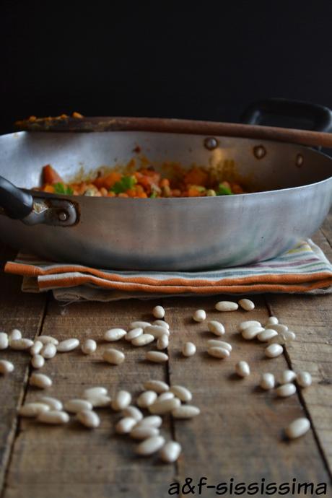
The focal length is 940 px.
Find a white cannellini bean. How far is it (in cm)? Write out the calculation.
Pixel: (53, 417)
Endpoints: (37, 417), (68, 417)
Span in the image = 68 - 37 = 31 px
Real span: about 1.6 cm
Depth = focal length * real span / span in the image = 940 * 1.6 / 31 = 48.5 cm
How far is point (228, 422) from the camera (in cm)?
46.1
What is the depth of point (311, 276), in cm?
59.5
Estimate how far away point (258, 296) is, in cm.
60.1
